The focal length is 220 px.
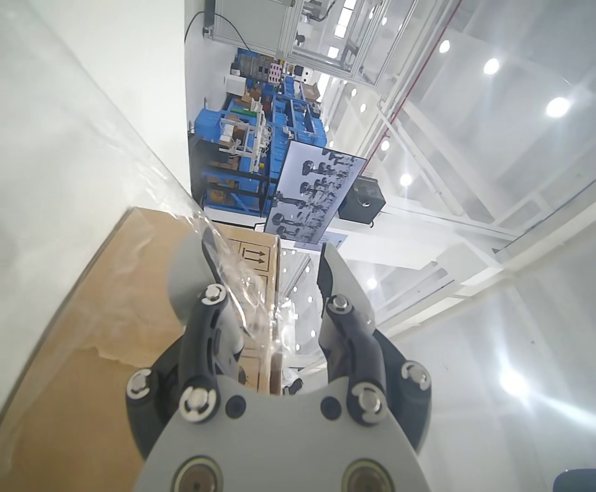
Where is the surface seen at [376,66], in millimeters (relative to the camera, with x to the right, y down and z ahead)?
(1242, -2483, 2892)

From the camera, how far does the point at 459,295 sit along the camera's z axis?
174.74 inches

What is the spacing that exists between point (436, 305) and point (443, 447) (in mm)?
2535

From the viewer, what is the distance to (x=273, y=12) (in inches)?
83.20

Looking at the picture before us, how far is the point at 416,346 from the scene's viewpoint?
4.924 metres

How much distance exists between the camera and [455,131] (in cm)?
394.6

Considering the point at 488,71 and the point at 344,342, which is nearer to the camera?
the point at 344,342

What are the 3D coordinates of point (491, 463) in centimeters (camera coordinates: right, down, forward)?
(338.1, 348.3, 313.1)

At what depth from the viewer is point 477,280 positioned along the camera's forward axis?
4090mm

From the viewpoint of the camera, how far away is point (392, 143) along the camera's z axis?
5.059 meters

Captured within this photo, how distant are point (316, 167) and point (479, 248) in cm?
386.9

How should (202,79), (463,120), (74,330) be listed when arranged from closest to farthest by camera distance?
(74,330)
(202,79)
(463,120)

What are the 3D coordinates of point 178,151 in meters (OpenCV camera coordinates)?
(-0.167, -0.154, 0.344)

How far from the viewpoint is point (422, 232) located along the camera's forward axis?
4221 millimetres

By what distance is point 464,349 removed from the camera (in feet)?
13.408

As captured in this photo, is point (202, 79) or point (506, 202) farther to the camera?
point (506, 202)

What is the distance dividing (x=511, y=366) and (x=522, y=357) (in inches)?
9.72

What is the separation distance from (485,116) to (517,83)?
589 mm

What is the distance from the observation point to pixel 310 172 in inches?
89.62

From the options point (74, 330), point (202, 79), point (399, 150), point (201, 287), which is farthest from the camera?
point (399, 150)

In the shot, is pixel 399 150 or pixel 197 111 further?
pixel 399 150

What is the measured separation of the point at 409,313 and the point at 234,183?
4.518 meters

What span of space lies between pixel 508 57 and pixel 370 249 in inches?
140.78
